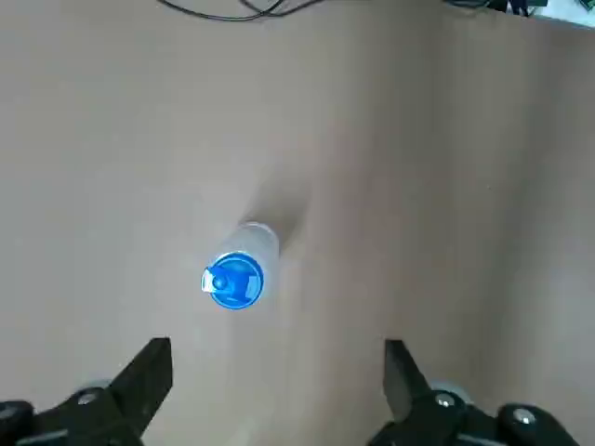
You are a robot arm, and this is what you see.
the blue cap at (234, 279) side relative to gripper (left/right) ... left
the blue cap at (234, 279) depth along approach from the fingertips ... 25.0 cm
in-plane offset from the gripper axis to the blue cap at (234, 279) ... left: 6.9 cm; down: 3.9 cm
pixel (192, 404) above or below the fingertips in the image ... below
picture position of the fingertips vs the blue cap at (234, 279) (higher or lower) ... lower
